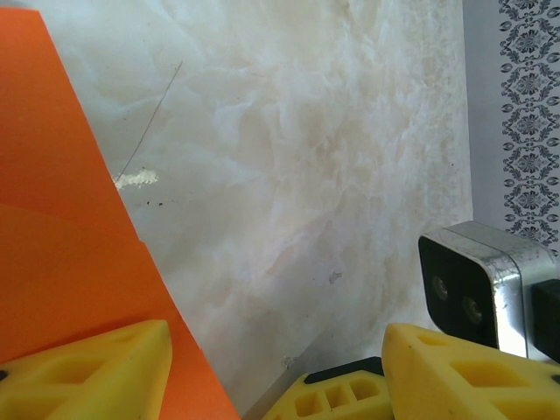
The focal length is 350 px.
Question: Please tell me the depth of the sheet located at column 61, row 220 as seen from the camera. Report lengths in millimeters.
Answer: about 81mm

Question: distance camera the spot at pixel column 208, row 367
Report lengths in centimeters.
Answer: about 11.7cm

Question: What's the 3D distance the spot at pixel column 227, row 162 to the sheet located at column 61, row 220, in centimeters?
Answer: about 5.8cm

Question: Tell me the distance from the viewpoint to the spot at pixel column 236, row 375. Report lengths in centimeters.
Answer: about 12.9cm

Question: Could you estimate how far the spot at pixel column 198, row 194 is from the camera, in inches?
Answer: about 4.5in

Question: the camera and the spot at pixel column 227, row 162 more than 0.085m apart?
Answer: yes

